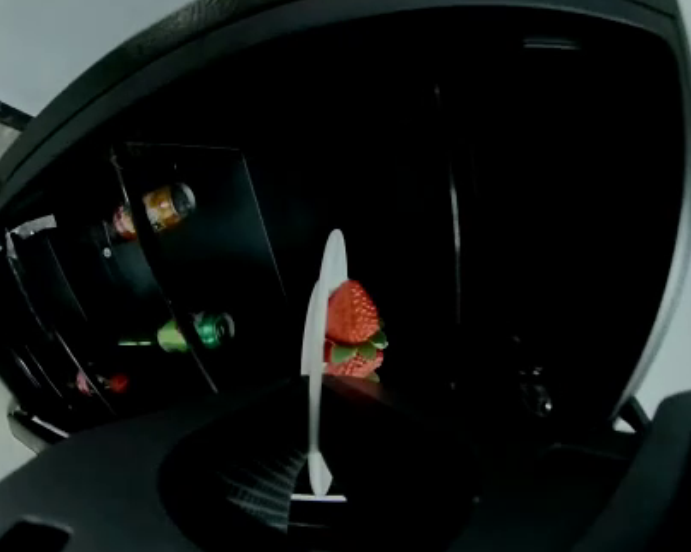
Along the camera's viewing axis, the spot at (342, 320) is 0.14 metres out.
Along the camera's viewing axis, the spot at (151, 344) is 0.36 metres out.
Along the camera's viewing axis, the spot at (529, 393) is 0.22 metres out.
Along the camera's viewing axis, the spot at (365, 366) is 0.14 metres out.
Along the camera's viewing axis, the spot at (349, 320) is 0.14 metres out.
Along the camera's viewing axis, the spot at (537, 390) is 0.21 metres out.
